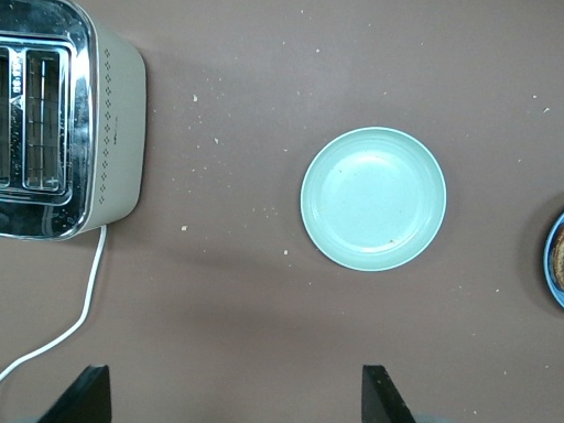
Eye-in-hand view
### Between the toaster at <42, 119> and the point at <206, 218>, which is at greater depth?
the point at <206, 218>

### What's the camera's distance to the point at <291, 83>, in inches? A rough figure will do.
23in

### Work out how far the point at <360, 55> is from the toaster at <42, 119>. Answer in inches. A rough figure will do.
16in

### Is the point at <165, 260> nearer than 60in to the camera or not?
yes

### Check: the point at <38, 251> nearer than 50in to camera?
yes

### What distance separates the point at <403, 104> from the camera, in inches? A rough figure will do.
23in

